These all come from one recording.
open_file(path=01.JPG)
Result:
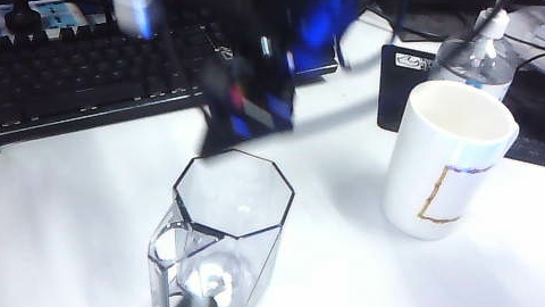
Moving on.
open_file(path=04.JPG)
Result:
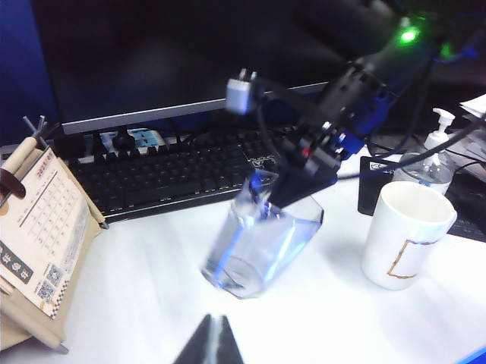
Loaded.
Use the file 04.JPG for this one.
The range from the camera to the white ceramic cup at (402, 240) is 39.8 cm.
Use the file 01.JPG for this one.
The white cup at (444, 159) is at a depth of 40.1 cm.
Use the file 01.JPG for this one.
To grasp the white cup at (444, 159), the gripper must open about 7.6 cm.
